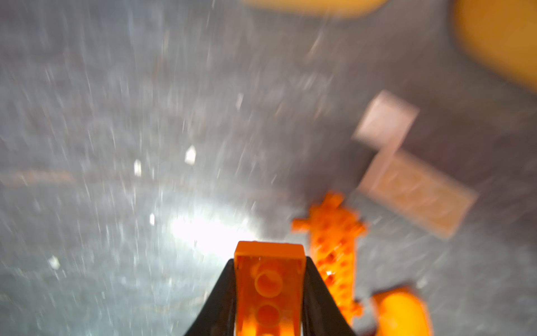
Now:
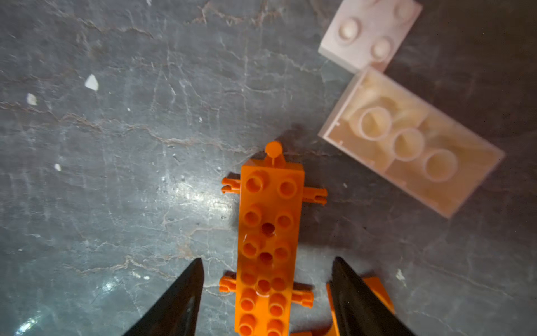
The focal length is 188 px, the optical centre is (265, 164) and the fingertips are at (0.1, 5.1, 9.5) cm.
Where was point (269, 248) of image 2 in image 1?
[334, 270]
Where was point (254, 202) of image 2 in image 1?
[322, 237]
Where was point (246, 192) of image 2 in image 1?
[317, 231]
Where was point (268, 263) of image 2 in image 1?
[333, 282]
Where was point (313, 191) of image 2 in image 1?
[358, 227]
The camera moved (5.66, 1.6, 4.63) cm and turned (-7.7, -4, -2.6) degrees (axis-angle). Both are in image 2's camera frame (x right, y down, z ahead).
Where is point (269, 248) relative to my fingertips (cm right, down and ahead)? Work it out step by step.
Match in image 1: (334, 270)
Lens distortion: small
Corrected for the turn = (334, 270) rotated by (7.7, 4, 2.6) degrees = (340, 244)
Disparity in x = 340 - 269 = 71 px
Pixels from centre = 340 - 265 = 75 px
Depth = (focal length * move right - pixels from centre * move ahead) / disparity = (188 * 5.66 - 75 * 4.63) / 71 = (1064.08 - 347.25) / 71 = 716.83 / 71 = 10.1 cm
Right of the camera: about 0.3 cm
Down from the camera: about 4.1 cm
From the fingertips = (right, down, depth) - fingertips = (0.3, 4.1, 10.1) - (0.1, 5.1, 9.5) = (0.2, -1.0, 0.6) cm
Between the fingers? maybe
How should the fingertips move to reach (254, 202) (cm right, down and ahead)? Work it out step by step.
Match in image 1: (322, 237)
Lens distortion: small
Corrected for the turn = (322, 237) rotated by (7.7, 4, 2.6) degrees = (331, 213)
Disparity in x = 331 - 254 = 77 px
Pixels from centre = 331 - 265 = 66 px
Depth = (focal length * move right - pixels from centre * move ahead) / disparity = (188 * 5.66 - 66 * 4.63) / 77 = (1064.08 - 305.58) / 77 = 758.5 / 77 = 9.9 cm
Right of the camera: about -0.6 cm
Down from the camera: about 1.8 cm
From the fingertips = (right, down, depth) - fingertips = (-0.6, 1.8, 9.9) - (0.1, 5.1, 9.5) = (-0.7, -3.3, 0.4) cm
Between the fingers? no
